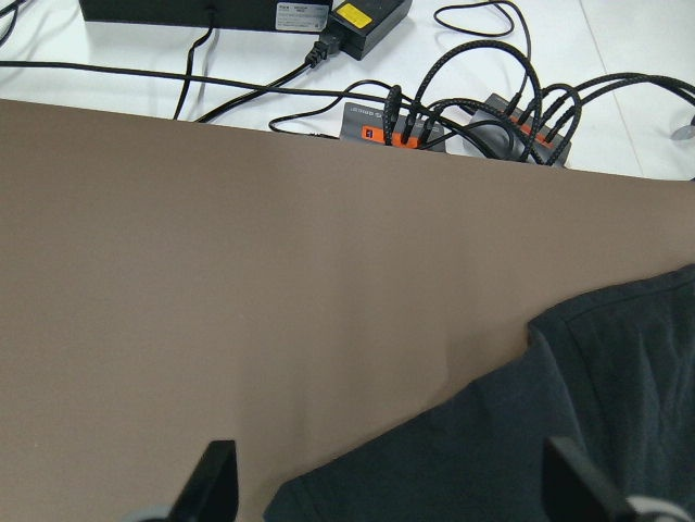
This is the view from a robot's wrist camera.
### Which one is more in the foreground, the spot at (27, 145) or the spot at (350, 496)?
The spot at (350, 496)

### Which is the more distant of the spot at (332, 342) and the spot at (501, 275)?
The spot at (501, 275)

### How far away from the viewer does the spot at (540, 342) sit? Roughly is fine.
0.30m

